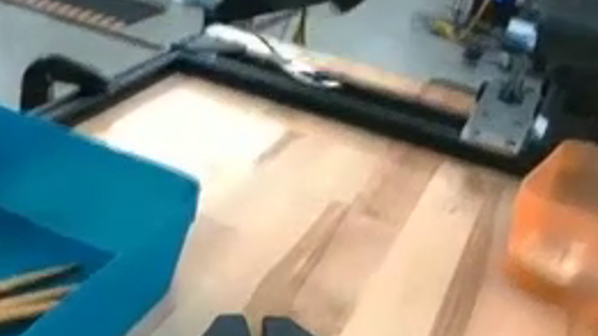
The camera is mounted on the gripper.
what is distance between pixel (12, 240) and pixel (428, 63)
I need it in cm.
333cm
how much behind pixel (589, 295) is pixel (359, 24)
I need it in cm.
350cm
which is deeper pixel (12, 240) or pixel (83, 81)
pixel (83, 81)
